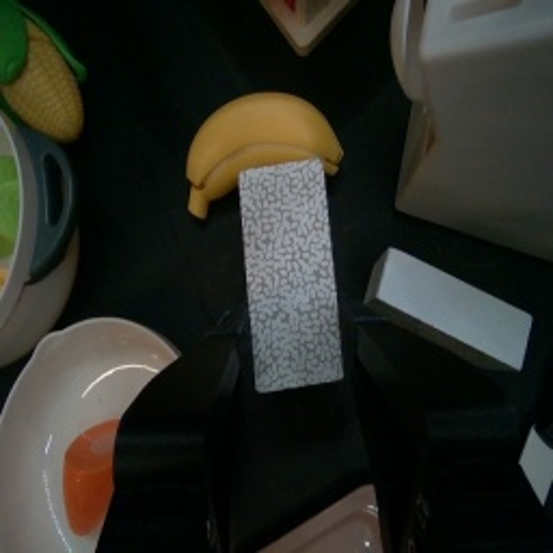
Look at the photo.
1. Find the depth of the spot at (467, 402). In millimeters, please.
Estimated at 73 millimetres.
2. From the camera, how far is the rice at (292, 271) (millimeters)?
Maybe 129 millimetres.
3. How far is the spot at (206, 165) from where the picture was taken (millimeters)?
192 millimetres from the camera.
